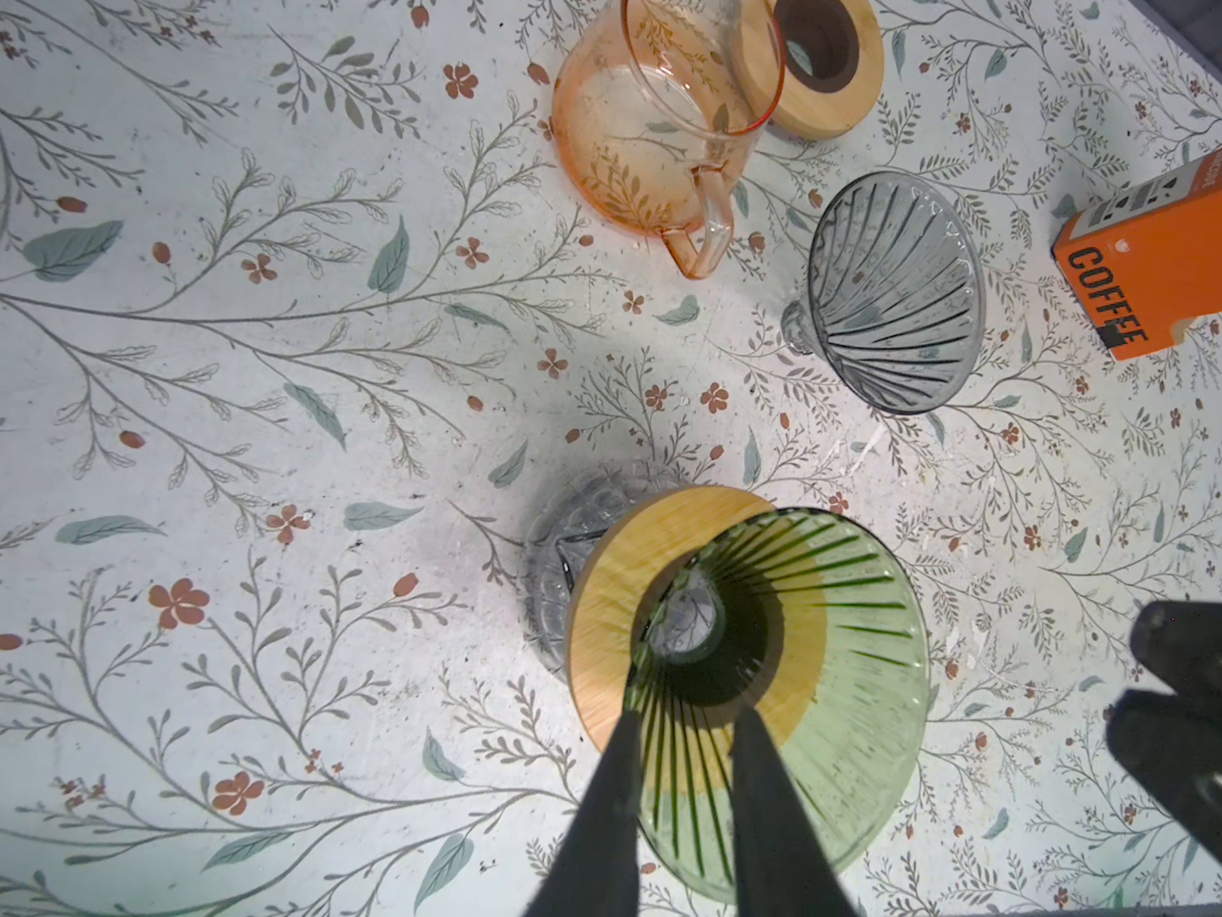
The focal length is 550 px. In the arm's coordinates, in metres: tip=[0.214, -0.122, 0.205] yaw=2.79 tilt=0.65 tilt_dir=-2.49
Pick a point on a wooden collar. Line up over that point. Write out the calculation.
Wooden collar: at (607, 618)
Going straight down, the gripper lands at: (576, 619)
Gap right in the picture ≈ 0.010 m
Gap up in the picture ≈ -0.001 m
Picture right, in the arm's axes = (cos(yaw), sin(yaw)) = (cos(2.79), sin(2.79)) = (-0.939, 0.344)
Picture up, in the arm's axes = (-sin(yaw), cos(yaw)) = (-0.344, -0.939)
Move = gap right × picture right + gap up × picture up = 0.010 × (-0.939, 0.344) + (-0.001) × (-0.344, -0.939) = (-0.009, 0.004) m
New position = tip + move = (0.214, -0.122) + (-0.009, 0.004) = (0.205, -0.118) m
Distance to move = √((-0.009)² + 0.004²) = 0.010 m
Already lined up (within 0.02 m)? 0.010 < 0.02, so yes
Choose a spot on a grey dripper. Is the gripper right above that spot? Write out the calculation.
Grey dripper: at (893, 293)
Going straight down, the gripper lands at: (576, 619)
Gap right in the picture ≈ 0.188 m
Gap up in the picture ≈ 0.137 m
Picture right, in the arm's axes = (cos(yaw), sin(yaw)) = (cos(2.79), sin(2.79)) = (-0.939, 0.344)
Picture up, in the arm's axes = (-sin(yaw), cos(yaw)) = (-0.344, -0.939)
Move = gap right × picture right + gap up × picture up = 0.188 × (-0.939, 0.344) + 0.137 × (-0.344, -0.939) = (-0.224, -0.064) m
New position = tip + move = (0.214, -0.122) + (-0.224, -0.064) = (-0.010, -0.186) m
Distance to move = √((-0.224)² + (-0.064)²) = 0.233 m
Lined up (within 0.02 m)? 0.233 ≥ 0.02, so no
